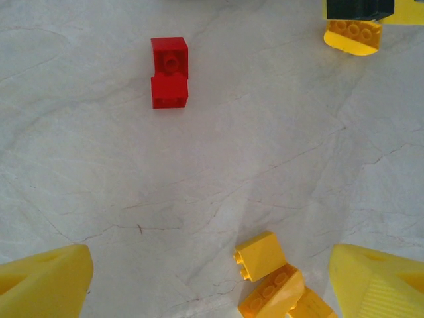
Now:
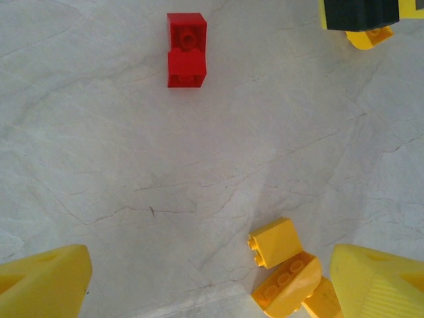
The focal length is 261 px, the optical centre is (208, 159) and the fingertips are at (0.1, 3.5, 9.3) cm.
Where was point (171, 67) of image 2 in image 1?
[154, 91]
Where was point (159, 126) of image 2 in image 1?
[145, 146]
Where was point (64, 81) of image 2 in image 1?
[53, 105]
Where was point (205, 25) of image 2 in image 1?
[187, 50]
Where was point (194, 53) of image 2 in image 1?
[177, 77]
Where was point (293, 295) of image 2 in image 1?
[278, 307]
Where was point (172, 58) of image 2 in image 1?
[155, 83]
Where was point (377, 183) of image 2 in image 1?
[360, 194]
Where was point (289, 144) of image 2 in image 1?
[272, 159]
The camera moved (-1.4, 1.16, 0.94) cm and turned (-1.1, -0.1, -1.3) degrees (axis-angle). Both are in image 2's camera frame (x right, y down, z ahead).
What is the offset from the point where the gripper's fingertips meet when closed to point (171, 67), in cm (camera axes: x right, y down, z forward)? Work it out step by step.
Match in image 1: (154, 91)
Lens distortion: small
Corrected for the turn = (154, 91) rotated by (1.1, 0.1, 1.3) degrees = (156, 84)
Disparity in y = 84 − 67 = 17 px
Pixels from centre = 84 − 159 = -75 px
Depth = (focal length × move down − pixels from centre × move ahead) / disparity = (261 × 1.16 − (-75) × 0.94) / 17 = (302.76 − (-70.5)) / 17 = 373.26 / 17 = 22.0 cm
Right of the camera = (x − centre x) × depth / focal length = (171 − 208) × 22.0 / 261 = -3.1 cm
Down from the camera = (y − centre y) × depth / focal length = (67 − 159) × 22.0 / 261 = -7.8 cm
From the fingertips = (right, down, depth) − fingertips = (-3.1, -7.8, 22.0) − (0.1, 3.5, 9.3) = (-3.2, -11.3, 12.7) cm
Between the fingers? no
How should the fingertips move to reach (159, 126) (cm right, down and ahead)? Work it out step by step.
Match in image 1: (145, 146)
Lens distortion: small
Corrected for the turn = (145, 146) rotated by (1.1, 0.1, 1.3) degrees = (146, 140)
Disparity in y = 140 − 126 = 14 px
Pixels from centre = 140 − 159 = -19 px
Depth = (focal length × move down − pixels from centre × move ahead) / disparity = (261 × 1.16 − (-19) × 0.94) / 14 = (302.76 − (-17.86)) / 14 = 320.62 / 14 = 22.9 cm
Right of the camera = (x − centre x) × depth / focal length = (159 − 208) × 22.9 / 261 = -4.3 cm
Down from the camera = (y − centre y) × depth / focal length = (126 − 159) × 22.9 / 261 = -2.9 cm
From the fingertips = (right, down, depth) − fingertips = (-4.3, -2.9, 22.9) − (0.1, 3.5, 9.3) = (-4.4, -6.4, 13.6) cm
Between the fingers? no
